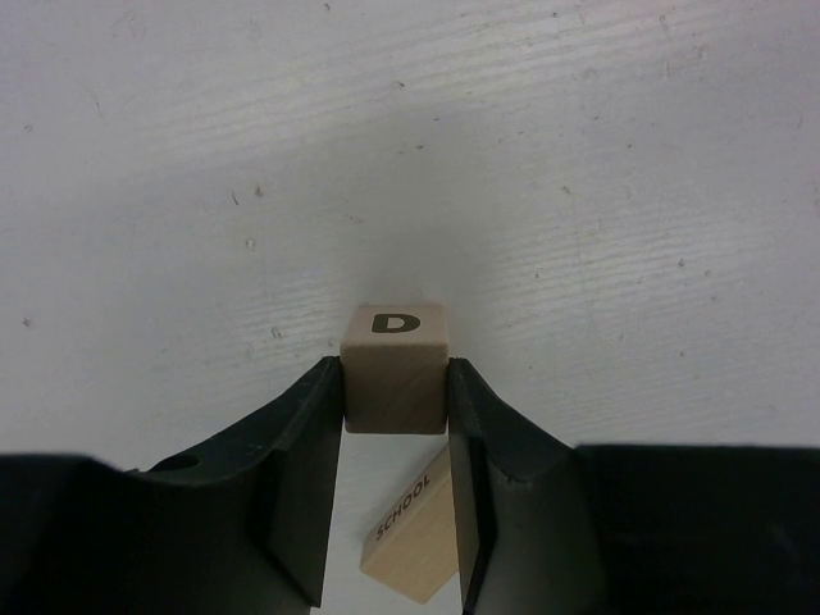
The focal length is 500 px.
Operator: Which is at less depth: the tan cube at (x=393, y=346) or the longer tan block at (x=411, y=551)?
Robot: tan cube
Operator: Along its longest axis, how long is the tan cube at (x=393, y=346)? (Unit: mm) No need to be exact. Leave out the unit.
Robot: 39
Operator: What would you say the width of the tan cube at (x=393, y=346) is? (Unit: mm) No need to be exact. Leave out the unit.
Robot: 28
